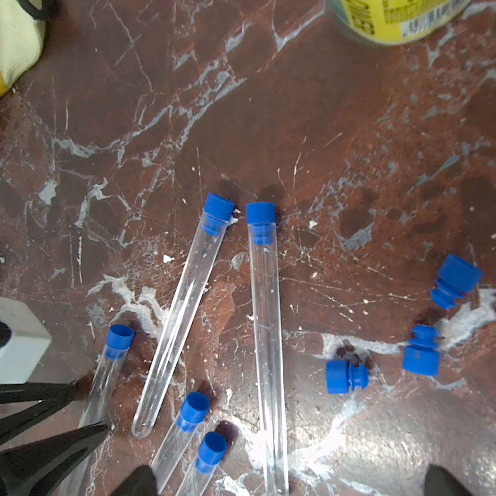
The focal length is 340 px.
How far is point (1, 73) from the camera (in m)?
0.247
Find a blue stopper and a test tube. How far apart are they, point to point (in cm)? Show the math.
Blue stopper: pixel (459, 277), depth ≈ 14.3 cm
Test tube: pixel (217, 213), depth ≈ 18.4 cm
Difference in the image plane ≈ 11.7 cm
Depth difference = 18.4 − 14.3 = 4.1 cm
Total distance = √(difference in the image plane² + depth difference²) = √(11.7² + 4.1²) = 12.4 cm
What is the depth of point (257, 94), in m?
0.183
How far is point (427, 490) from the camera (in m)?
0.093
